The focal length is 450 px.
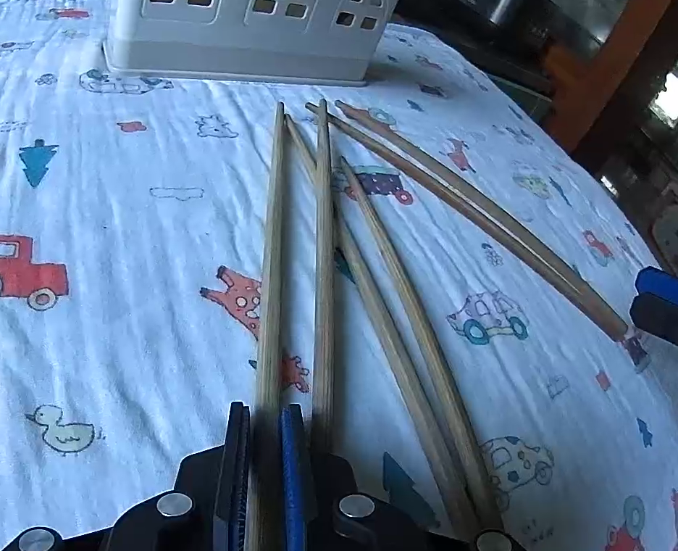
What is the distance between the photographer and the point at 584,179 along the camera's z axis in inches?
16.56

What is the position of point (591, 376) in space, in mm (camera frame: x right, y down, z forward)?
(137, 50, 208)

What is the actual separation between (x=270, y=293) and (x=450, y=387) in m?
0.073

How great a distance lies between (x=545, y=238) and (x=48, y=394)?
287 millimetres

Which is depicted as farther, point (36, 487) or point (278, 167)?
point (278, 167)

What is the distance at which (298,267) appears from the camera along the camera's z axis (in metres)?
0.172

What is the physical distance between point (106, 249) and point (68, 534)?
0.097 meters

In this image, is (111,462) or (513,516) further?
(513,516)

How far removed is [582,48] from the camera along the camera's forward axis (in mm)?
959

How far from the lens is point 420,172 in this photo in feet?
0.825

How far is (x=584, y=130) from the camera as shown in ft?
3.212

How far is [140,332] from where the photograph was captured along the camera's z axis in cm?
12.7

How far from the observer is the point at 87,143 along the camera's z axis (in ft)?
0.567

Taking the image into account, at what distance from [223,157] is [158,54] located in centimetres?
9.8

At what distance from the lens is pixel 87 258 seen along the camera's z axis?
13.6 centimetres

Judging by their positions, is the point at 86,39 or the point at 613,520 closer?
the point at 613,520

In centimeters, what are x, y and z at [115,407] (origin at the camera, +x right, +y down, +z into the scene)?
(-6.2, 3.7, 10.9)

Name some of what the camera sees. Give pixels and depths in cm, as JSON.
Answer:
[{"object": "patterned cloth", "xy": [8, 200], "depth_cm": 13.6}]
